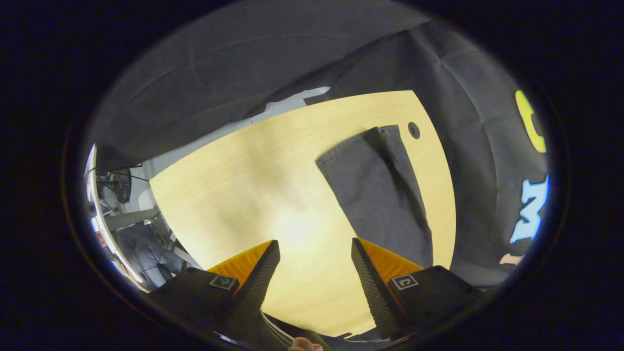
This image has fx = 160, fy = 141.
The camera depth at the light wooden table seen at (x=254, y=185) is two hundred eighty-two millimetres.
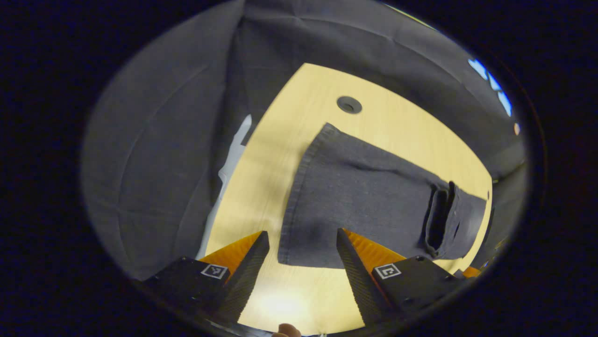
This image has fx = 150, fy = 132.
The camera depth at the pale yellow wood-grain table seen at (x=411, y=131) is three hundred thirty-nine millimetres.
